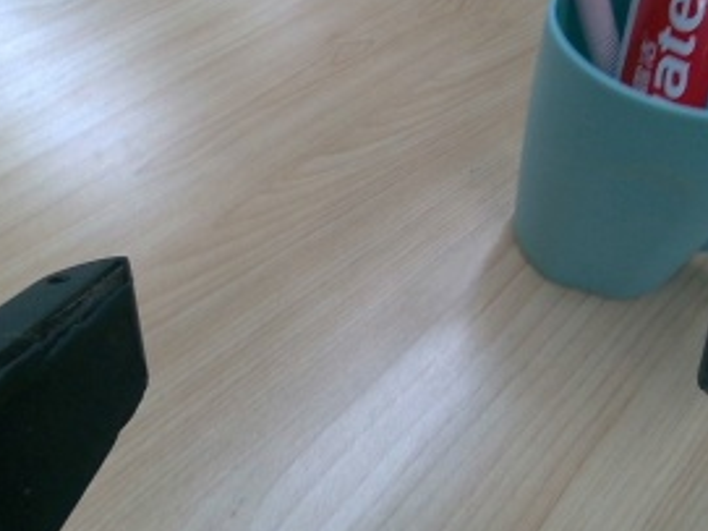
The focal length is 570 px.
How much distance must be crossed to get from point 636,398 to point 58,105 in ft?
1.031

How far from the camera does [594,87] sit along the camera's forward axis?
156 millimetres

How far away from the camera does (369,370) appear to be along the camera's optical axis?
8.46 inches

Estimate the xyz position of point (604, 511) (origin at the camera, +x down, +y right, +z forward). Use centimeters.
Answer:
(8.2, 8.3, 18.1)

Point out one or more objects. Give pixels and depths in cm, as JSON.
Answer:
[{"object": "mug", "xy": [670, 155], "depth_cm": 15.5}]

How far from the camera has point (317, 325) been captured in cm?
22.7

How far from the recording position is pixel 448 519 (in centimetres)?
18.2

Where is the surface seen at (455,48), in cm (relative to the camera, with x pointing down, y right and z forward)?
(-12.7, 6.0, 33.2)

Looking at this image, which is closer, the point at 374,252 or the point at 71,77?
the point at 374,252

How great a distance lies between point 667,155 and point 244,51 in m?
0.255

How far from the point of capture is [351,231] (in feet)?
0.838

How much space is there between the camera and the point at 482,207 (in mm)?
260

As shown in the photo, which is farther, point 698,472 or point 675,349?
point 675,349

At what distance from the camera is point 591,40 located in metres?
0.197

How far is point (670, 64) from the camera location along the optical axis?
170 mm

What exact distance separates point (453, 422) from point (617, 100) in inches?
4.67

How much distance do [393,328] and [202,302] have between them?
0.079 meters

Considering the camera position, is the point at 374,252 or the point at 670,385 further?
the point at 374,252
